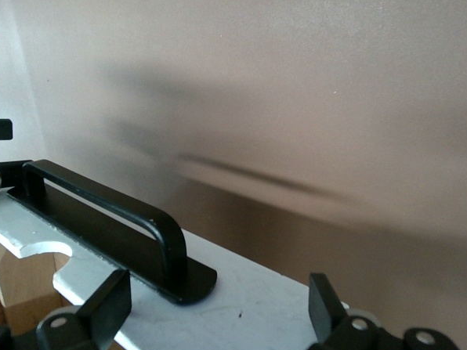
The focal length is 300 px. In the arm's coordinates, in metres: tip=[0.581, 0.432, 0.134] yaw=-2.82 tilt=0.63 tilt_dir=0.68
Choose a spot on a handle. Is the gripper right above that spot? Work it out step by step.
Handle: at (143, 214)
Going straight down, the gripper lands at: (222, 279)
Offset right in the picture ≈ -0.042 m
Offset up in the picture ≈ 0.033 m
Picture right, in the arm's axes = (cos(yaw), sin(yaw)) = (cos(-2.82), sin(-2.82)) = (-0.949, -0.316)
Picture up, in the arm's axes = (-sin(yaw), cos(yaw)) = (0.316, -0.949)
Move = offset right · picture right + offset up · picture up = -0.042 · (-0.949, -0.316) + 0.033 · (0.316, -0.949) = (0.050, -0.018) m
New position = tip + move = (0.581, 0.432) + (0.050, -0.018) = (0.631, 0.414) m
Length of the move = √(0.050² + (-0.018)²) = 0.053 m
Lined up (within 0.02 m)? 0.053 ≥ 0.02, so no
